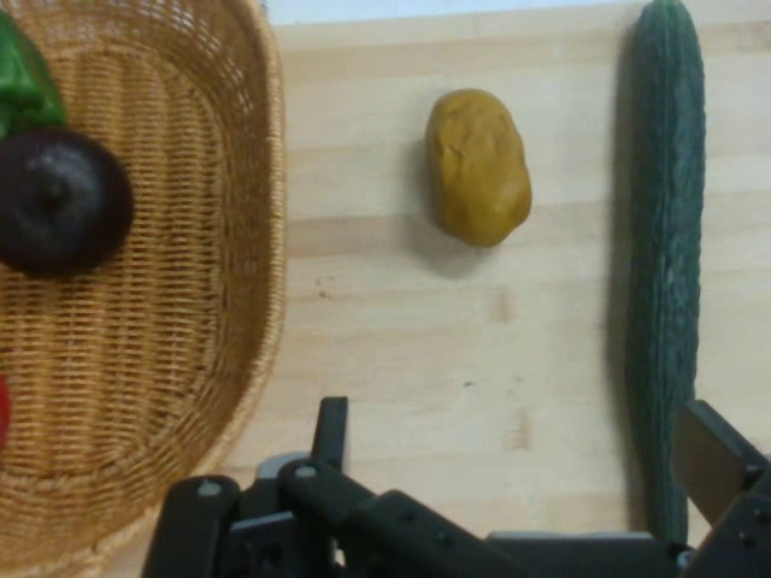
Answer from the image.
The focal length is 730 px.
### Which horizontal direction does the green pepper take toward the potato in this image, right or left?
right

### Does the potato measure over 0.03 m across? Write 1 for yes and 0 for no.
1

